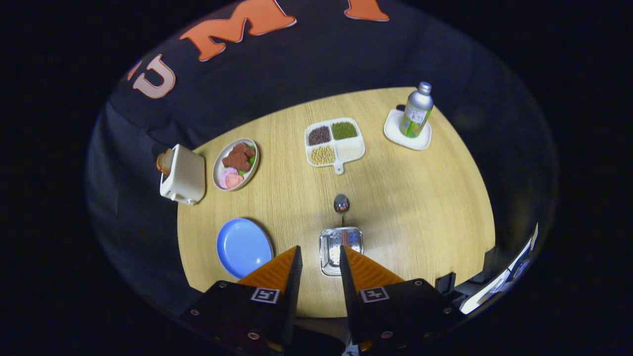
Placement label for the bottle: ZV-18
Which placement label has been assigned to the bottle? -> ZV-18
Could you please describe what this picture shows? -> A wide-angle view shows a gripper above a light wooden table that holds dishes, a divided tray of small food pieces, a bottle and a toaster-like object, with large letters on the dark backdrop.
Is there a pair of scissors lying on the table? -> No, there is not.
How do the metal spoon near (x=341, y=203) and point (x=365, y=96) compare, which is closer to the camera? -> The metal spoon near (x=341, y=203), by the look of it.
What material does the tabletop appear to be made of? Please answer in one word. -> Wood
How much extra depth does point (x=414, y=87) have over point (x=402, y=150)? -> About 7.5 centimeters.
